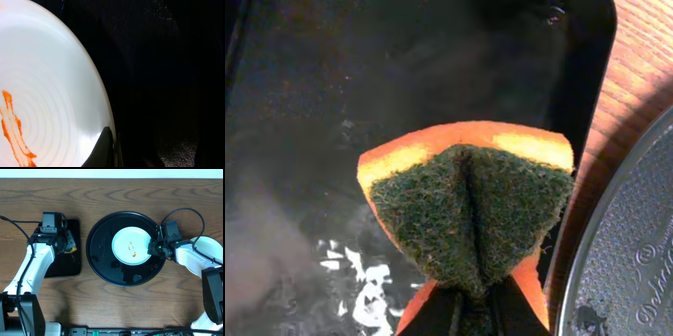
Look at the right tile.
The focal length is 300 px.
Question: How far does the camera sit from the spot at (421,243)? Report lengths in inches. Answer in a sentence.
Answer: From the viewpoint of this photo, the spot at (421,243) is 2.9 inches away.

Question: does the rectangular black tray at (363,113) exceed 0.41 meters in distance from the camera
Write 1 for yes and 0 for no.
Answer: 0

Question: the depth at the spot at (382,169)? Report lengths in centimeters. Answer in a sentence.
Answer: From where the picture was taken, the spot at (382,169) is about 7.6 centimeters away.

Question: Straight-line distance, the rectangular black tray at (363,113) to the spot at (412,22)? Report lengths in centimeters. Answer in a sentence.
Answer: The vector from the rectangular black tray at (363,113) to the spot at (412,22) has a length of 5.7 centimeters.

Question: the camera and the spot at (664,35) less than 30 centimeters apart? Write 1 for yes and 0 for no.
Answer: 1

